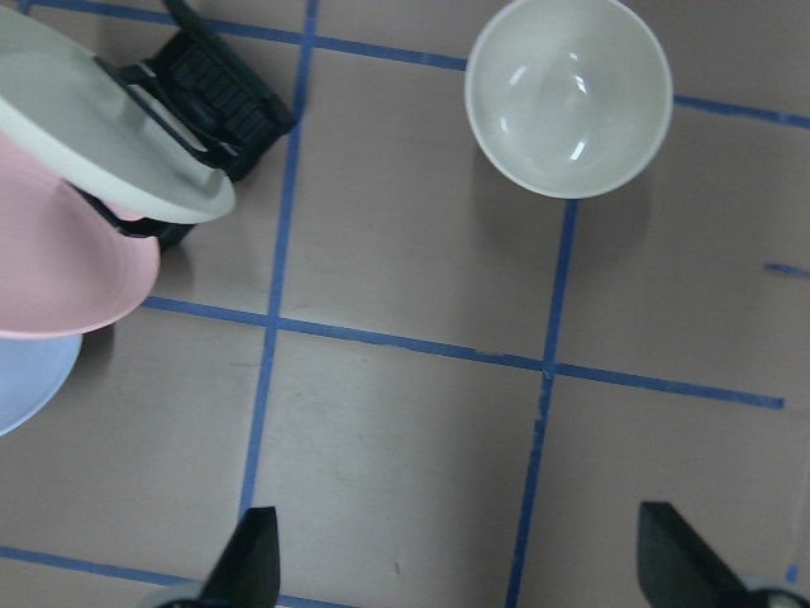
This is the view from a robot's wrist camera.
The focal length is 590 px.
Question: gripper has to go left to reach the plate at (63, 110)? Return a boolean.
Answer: True

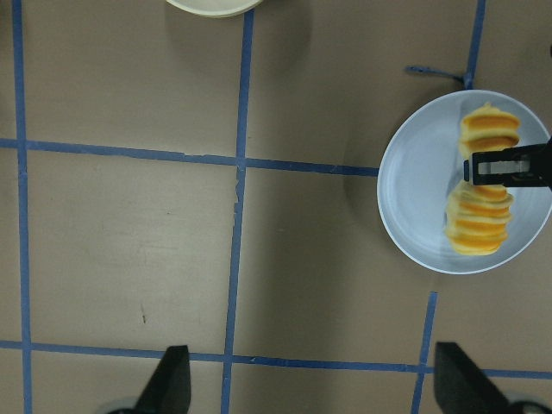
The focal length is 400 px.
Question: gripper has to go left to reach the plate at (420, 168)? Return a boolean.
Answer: False

